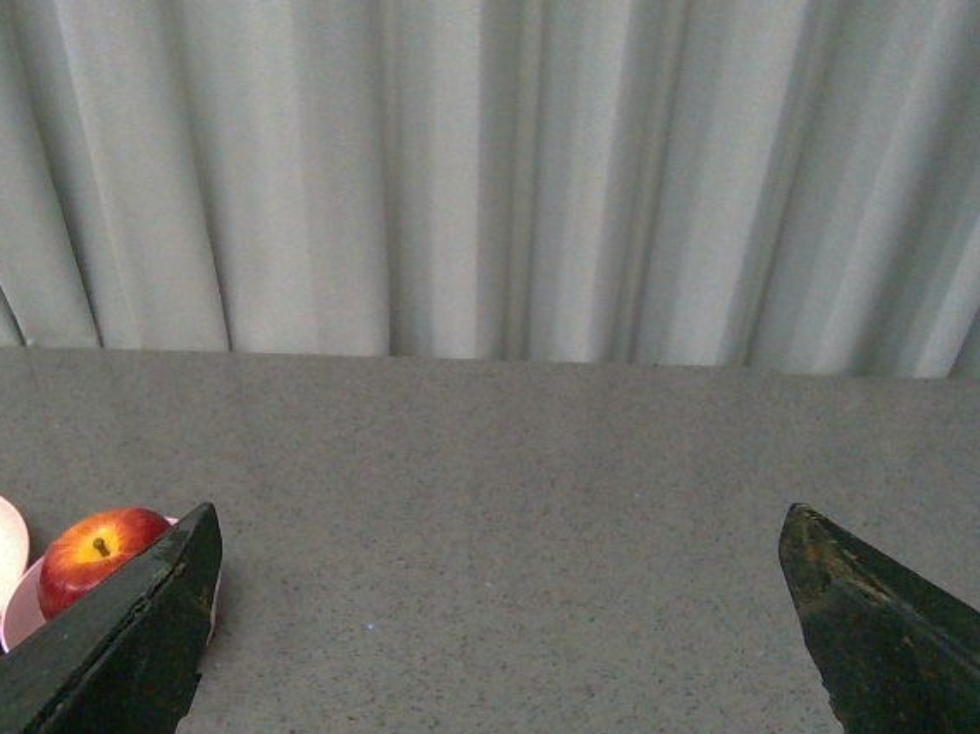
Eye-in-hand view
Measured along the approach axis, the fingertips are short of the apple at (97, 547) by 19 cm.
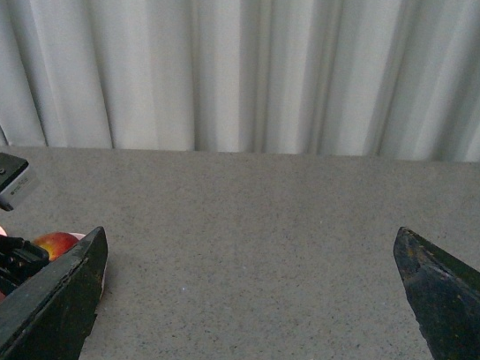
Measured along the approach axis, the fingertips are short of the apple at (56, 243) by 20 cm.
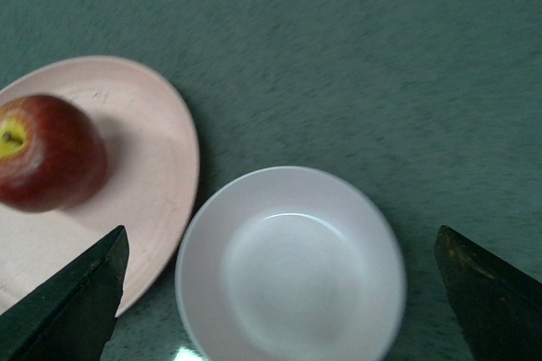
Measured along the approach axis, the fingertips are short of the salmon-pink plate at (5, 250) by 13 cm.
